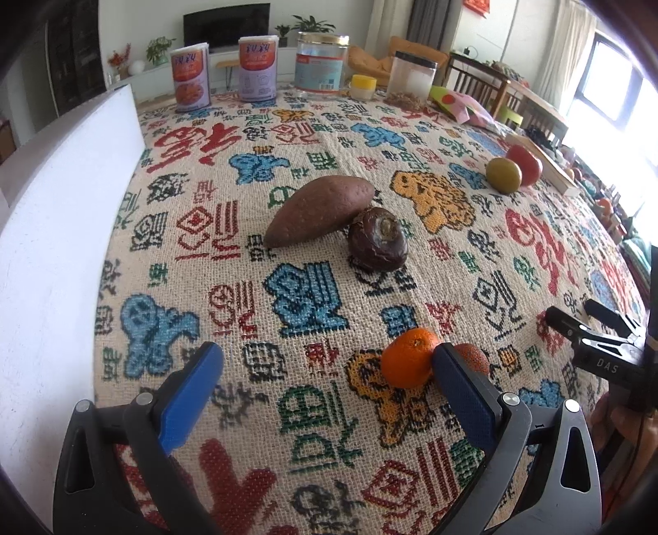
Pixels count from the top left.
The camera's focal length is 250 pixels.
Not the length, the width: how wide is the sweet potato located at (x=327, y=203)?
The physical width of the sweet potato located at (x=327, y=203) comes out to 36 mm.

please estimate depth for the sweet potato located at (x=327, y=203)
The z-distance from the camera to the sweet potato located at (x=327, y=203) is 159 mm.

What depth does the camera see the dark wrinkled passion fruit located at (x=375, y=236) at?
From the lens, the dark wrinkled passion fruit located at (x=375, y=236) is about 158 mm away.

